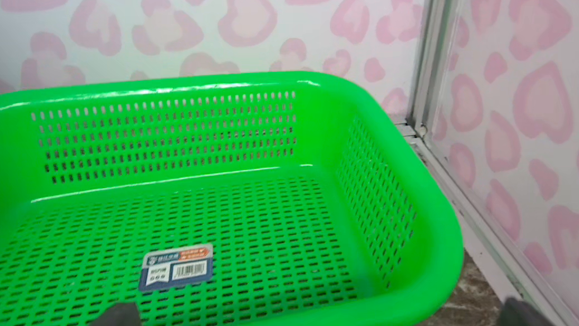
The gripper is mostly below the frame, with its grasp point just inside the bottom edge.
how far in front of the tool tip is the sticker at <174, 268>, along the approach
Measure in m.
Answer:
0.154
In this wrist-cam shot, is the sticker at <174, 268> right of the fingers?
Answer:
no
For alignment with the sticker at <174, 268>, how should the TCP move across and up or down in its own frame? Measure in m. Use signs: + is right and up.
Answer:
(-0.116, -0.153)
